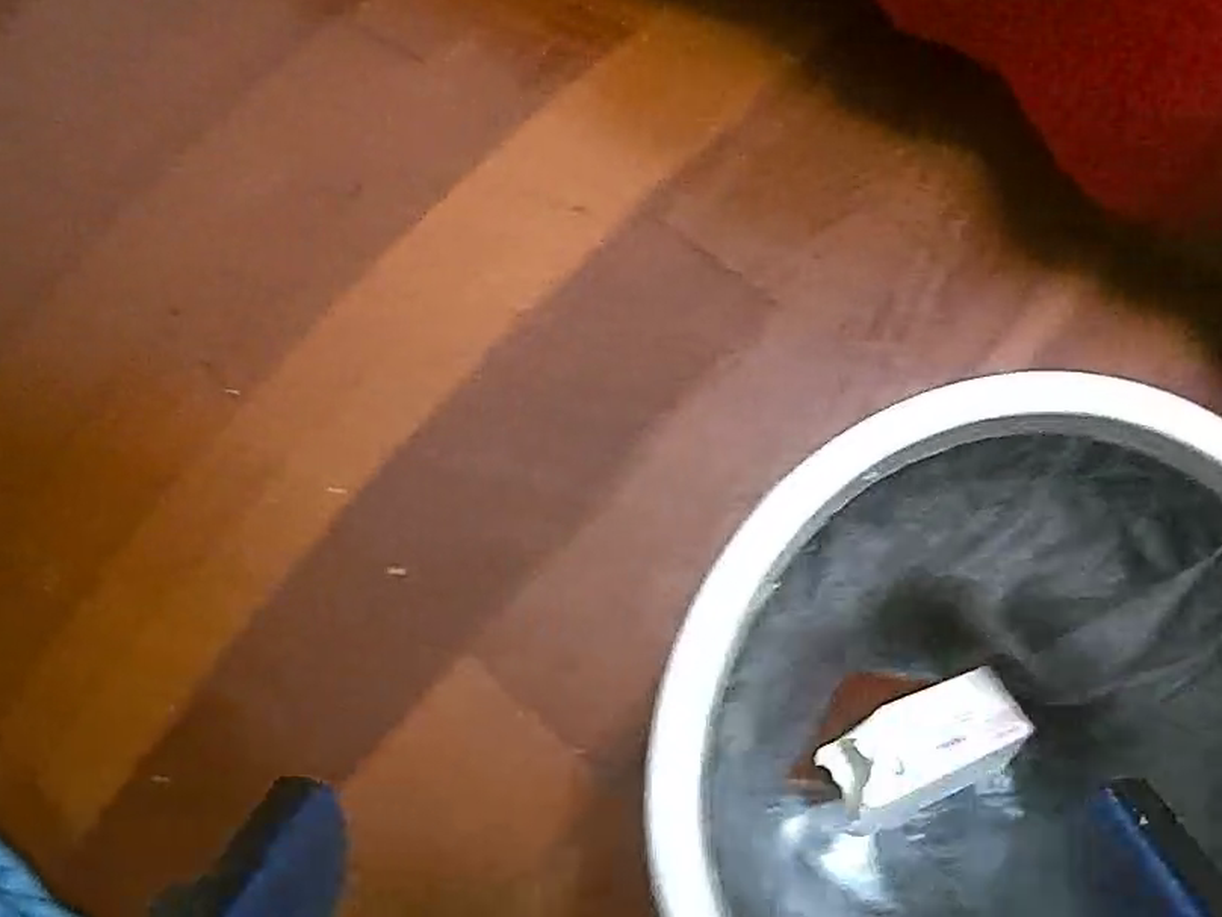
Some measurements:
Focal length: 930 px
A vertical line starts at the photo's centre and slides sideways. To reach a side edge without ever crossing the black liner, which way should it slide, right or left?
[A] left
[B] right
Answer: [A]
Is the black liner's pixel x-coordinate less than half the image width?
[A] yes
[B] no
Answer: [B]
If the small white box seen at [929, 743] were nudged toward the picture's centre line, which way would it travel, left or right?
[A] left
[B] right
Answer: [A]
